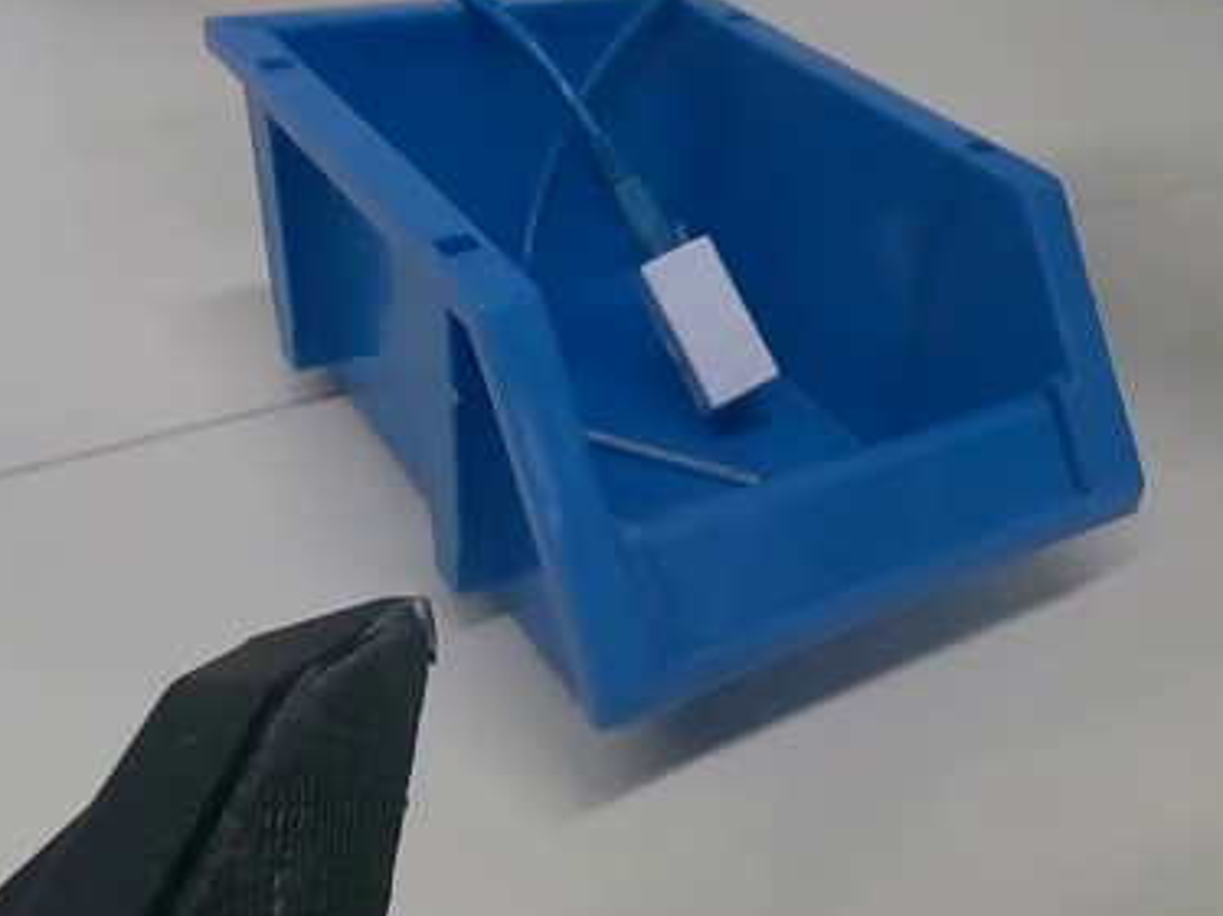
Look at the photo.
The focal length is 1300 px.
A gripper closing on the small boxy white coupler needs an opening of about two centimetres.
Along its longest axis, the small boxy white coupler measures three centimetres.
